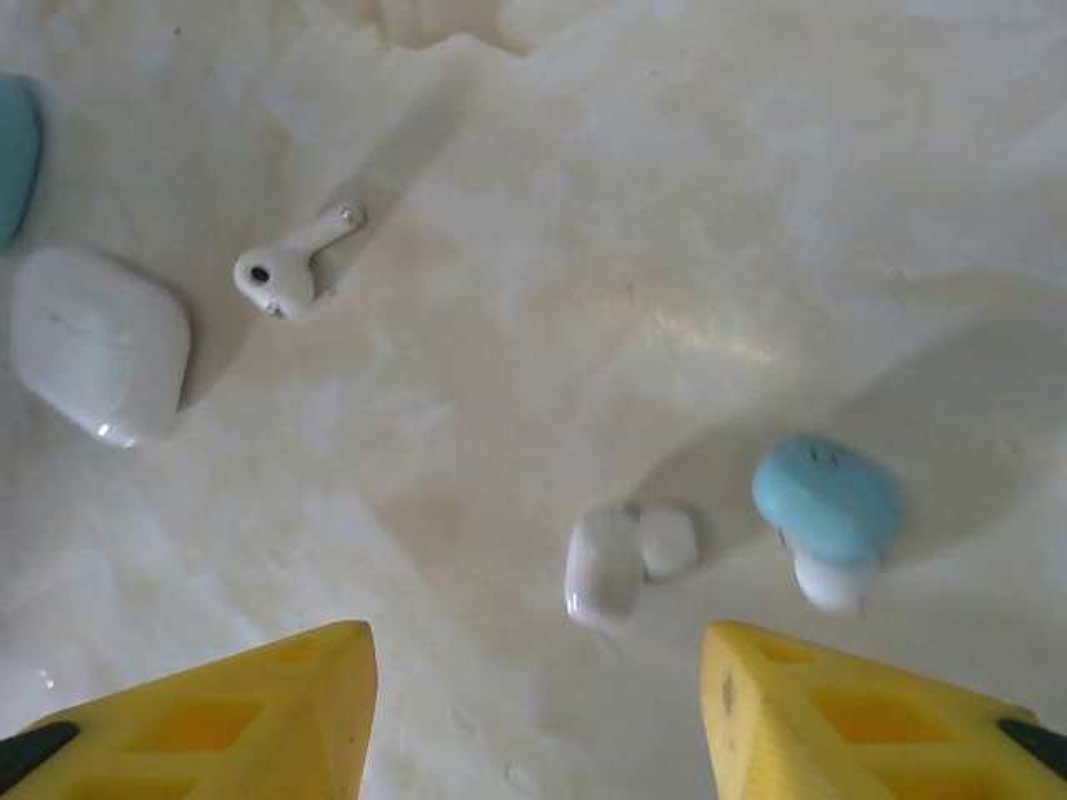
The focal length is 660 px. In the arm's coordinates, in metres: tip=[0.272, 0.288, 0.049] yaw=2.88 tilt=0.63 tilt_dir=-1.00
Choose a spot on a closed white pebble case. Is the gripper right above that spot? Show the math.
Closed white pebble case: at (97, 342)
Spot straight below the gripper: (602, 603)
Error right in the picture ≈ -0.131 m
Error up in the picture ≈ 0.049 m
Picture right, in the arm's axes = (cos(yaw), sin(yaw)) = (cos(2.88), sin(2.88)) = (-0.966, 0.259)
Picture up, in the arm's axes = (-sin(yaw), cos(yaw)) = (-0.259, -0.966)
Move = error right × picture right + error up × picture up = -0.131 × (-0.966, 0.259) + 0.049 × (-0.259, -0.966) = (0.114, -0.081) m
Goal = tip + move = (0.272, 0.288) + (0.114, -0.081) = (0.386, 0.207) m
Distance to move = √(0.114² + (-0.081)²) = 0.140 m
Lined up (within 0.02 m)? 0.140 ≥ 0.02, so no
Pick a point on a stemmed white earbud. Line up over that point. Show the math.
Stemmed white earbud: at (284, 275)
Spot straight below the gripper: (602, 603)
Error right in the picture ≈ -0.072 m
Error up in the picture ≈ 0.061 m
Picture right, in the arm's axes = (cos(yaw), sin(yaw)) = (cos(2.88), sin(2.88)) = (-0.966, 0.259)
Picture up, in the arm's axes = (-sin(yaw), cos(yaw)) = (-0.259, -0.966)
Move = error right × picture right + error up × picture up = -0.072 × (-0.966, 0.259) + 0.061 × (-0.259, -0.966) = (0.054, -0.078) m
Goal = tip + move = (0.272, 0.288) + (0.054, -0.078) = (0.326, 0.210) m
Distance to move = √(0.054² + (-0.078)²) = 0.095 m
Lined up before moving (within 0.02 m)? 0.095 ≥ 0.02, so no
